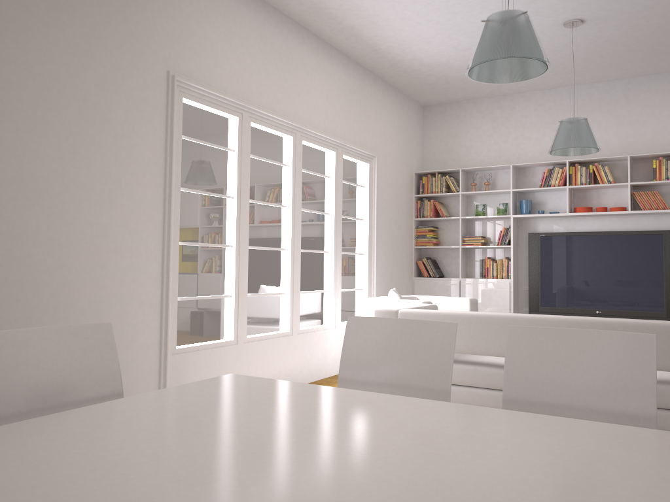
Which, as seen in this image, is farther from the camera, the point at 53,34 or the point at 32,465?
the point at 53,34

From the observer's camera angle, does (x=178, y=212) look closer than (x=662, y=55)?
Yes

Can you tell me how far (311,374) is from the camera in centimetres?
573

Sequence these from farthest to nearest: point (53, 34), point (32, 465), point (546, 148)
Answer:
1. point (546, 148)
2. point (53, 34)
3. point (32, 465)

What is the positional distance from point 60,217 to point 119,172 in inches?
20.6

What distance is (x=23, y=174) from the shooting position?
3219mm

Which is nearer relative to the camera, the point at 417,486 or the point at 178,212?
the point at 417,486

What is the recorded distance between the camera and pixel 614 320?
3.28 metres

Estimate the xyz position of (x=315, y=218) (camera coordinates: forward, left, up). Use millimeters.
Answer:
(5923, 204, 207)

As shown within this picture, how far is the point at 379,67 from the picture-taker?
6.84 metres

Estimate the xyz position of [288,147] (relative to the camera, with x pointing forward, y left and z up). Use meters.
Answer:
(5.54, 0.44, 0.87)

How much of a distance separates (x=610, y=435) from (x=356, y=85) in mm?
5678

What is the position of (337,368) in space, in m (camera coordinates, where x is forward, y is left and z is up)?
(6.18, -0.03, -1.38)

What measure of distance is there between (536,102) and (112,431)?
736 cm

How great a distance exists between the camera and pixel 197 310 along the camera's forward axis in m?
4.44

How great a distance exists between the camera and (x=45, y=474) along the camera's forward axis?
1114 mm

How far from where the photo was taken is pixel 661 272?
6672 millimetres

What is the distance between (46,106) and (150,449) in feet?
8.90

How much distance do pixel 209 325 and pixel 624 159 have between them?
17.4 feet

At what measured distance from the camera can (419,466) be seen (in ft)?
3.90

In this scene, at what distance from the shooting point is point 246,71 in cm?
493

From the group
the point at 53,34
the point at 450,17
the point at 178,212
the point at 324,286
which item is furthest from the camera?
the point at 324,286

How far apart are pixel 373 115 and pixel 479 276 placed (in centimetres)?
261
